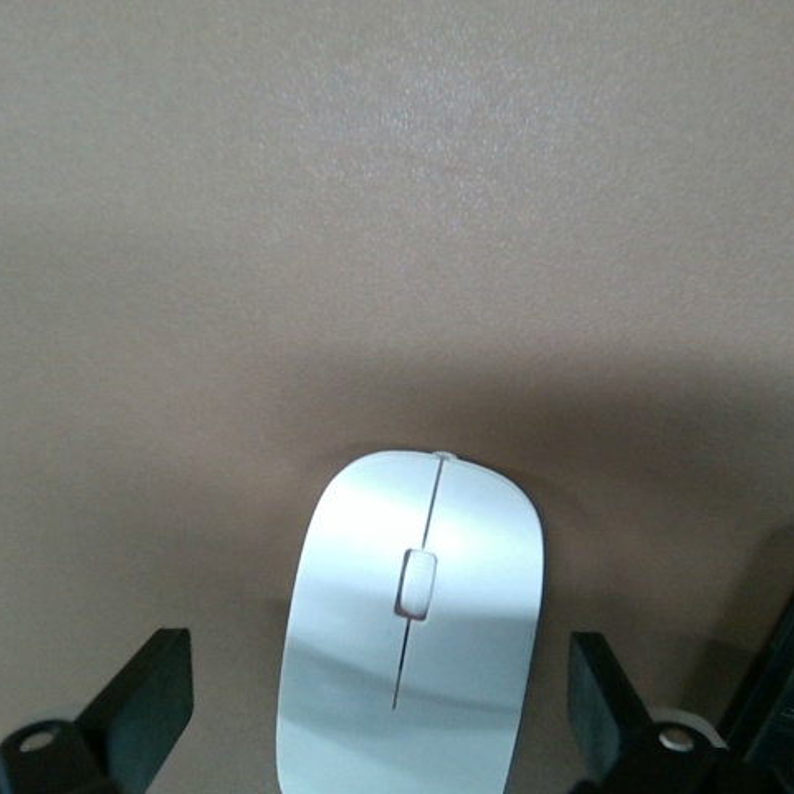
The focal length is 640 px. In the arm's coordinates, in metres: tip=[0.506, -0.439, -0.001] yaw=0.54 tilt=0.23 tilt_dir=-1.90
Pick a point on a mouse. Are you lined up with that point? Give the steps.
Mouse: pixel (412, 622)
Spot straight below the gripper: (381, 646)
Offset right in the image ~ 0.010 m
Offset up in the image ~ 0.014 m
Image right, in the arm's axes = (cos(yaw), sin(yaw)) = (cos(0.54), sin(0.54)) = (0.858, 0.514)
Image up, in the arm's axes = (-sin(yaw), cos(yaw)) = (-0.514, 0.858)
Move = offset right * image right + offset up * image up = 0.010 * (0.858, 0.514) + 0.014 * (-0.514, 0.858) = (0.001, 0.017) m
New position = tip + move = (0.506, -0.439) + (0.001, 0.017) = (0.507, -0.422) m
Length of the move = sqrt(0.001**2 + 0.017**2) = 0.017 m
Lined up (within 0.02 m)? 0.017 < 0.02, so yes
